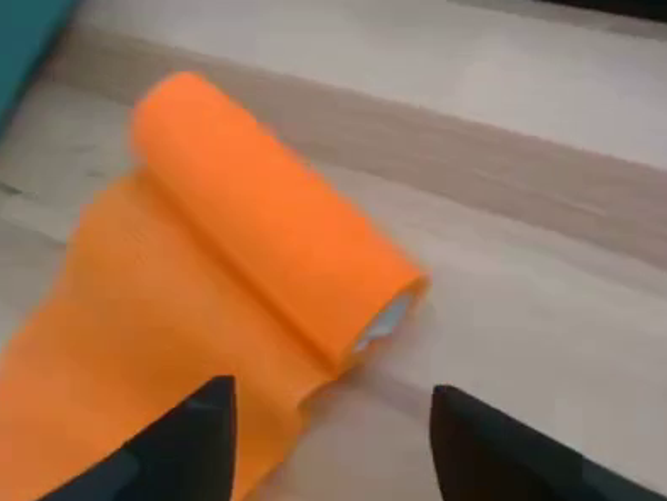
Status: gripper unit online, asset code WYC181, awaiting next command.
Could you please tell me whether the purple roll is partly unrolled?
The roll is actually orange rather than purple, and it is partly unrolled.
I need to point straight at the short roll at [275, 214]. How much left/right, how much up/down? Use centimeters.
Roughly 1.4 cm left and 2.6 cm up.
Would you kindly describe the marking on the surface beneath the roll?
The pale surface has a wood-grain look with darker brownish bands running across it.
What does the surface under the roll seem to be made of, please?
It seems to be made of wood or a wood-look laminate.
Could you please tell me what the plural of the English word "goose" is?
The plural of "goose" is "geese".
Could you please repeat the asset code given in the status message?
The asset code is WYC181.
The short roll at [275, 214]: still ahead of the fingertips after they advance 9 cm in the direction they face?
No
